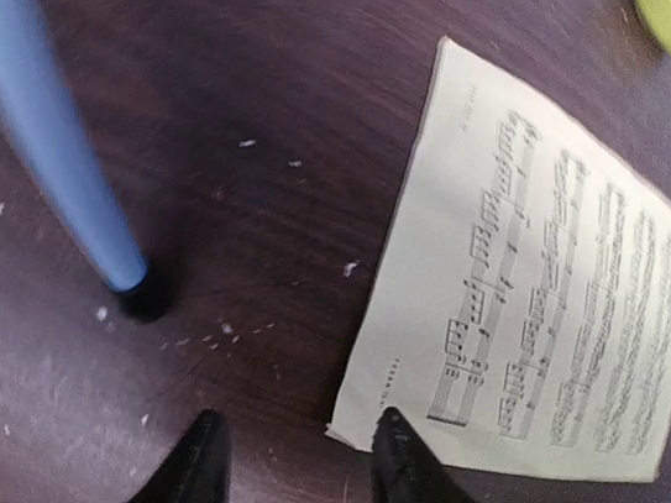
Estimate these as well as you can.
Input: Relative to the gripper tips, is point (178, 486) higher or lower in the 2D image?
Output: In the 2D image, point (178, 486) appears lower than the gripper tips.
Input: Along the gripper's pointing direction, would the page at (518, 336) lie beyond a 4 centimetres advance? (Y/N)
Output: Y
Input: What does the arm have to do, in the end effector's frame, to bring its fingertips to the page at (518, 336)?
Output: It's 0.112 metres to the right, 0.048 metres down and 0.079 metres forward in the gripper's frame.
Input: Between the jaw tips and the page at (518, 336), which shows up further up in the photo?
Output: In the photo, the page at (518, 336) appears further up.
